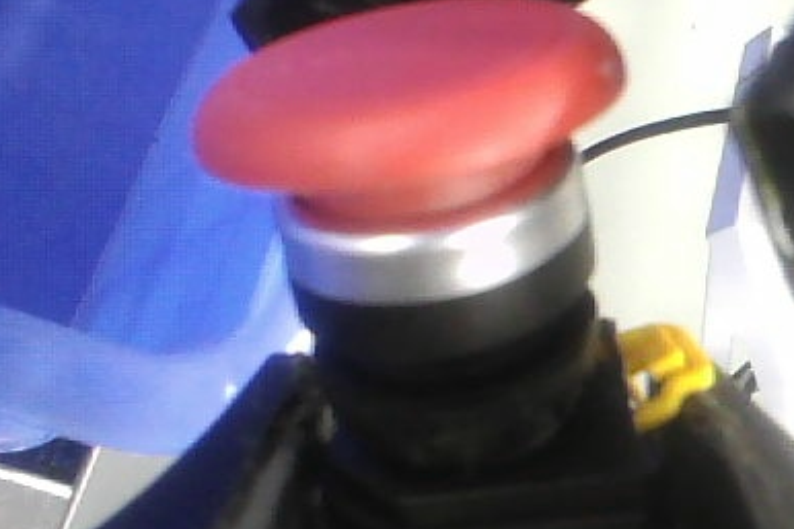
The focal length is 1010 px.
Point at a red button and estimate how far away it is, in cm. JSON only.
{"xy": [412, 108], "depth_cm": 8.2}
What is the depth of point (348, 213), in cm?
8.8
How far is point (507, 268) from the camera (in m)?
0.090
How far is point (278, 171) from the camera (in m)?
0.084
